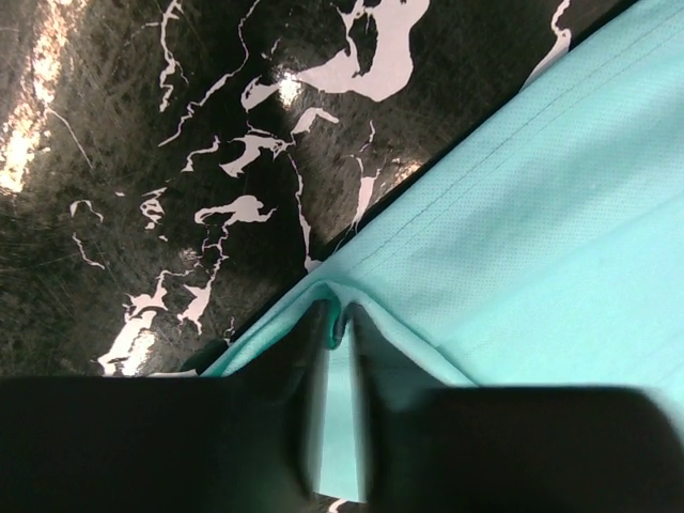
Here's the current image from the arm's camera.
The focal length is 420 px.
How far am I from the teal cloth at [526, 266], measured at the fingertips?
A. 4 centimetres
B. 8 centimetres
Answer:
B
